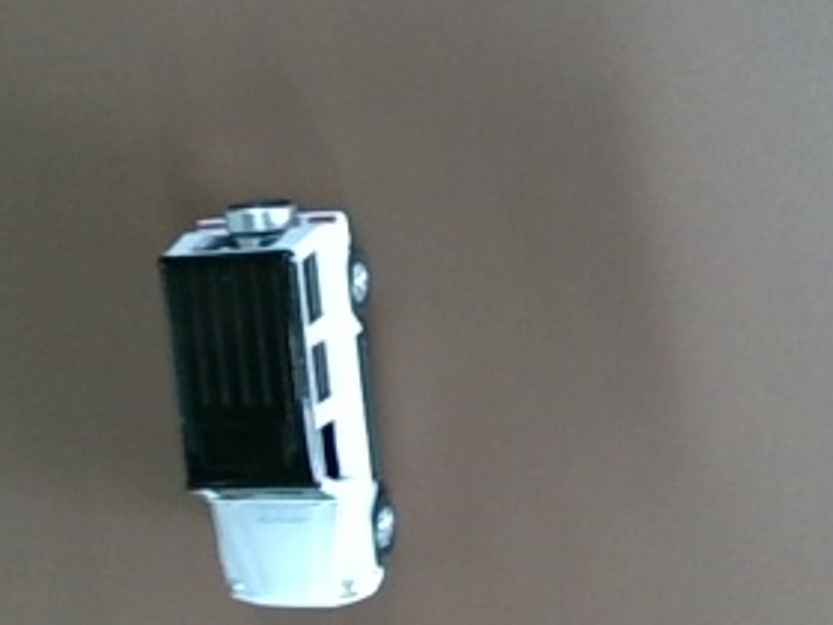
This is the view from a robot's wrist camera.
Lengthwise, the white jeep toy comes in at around thirteen centimetres.
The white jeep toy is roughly six centimetres across.
